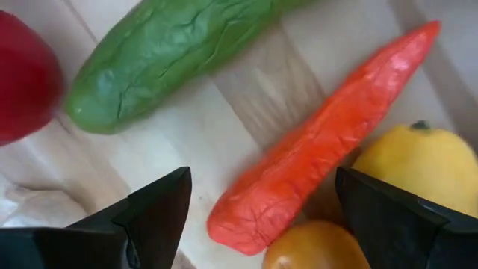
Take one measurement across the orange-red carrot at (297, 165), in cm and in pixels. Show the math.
True size: about 14.2 cm
Endpoints: (223, 244), (434, 21)
Size in pixels = sqrt((434 - 223)^2 + (244 - 21)^2) = 307 px
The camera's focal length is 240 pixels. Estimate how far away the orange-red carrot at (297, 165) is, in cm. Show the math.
Distance from the camera = focal length * true size / size in pixels = 240 * 14.2 / 307 = 11.1 cm
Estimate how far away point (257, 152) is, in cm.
13.8
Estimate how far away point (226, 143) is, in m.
0.139
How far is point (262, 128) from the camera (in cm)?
13.4
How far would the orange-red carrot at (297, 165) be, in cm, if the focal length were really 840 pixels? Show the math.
Distance from the camera = focal length * true size / size in pixels = 840 * 14.2 / 307 = 38.9 cm
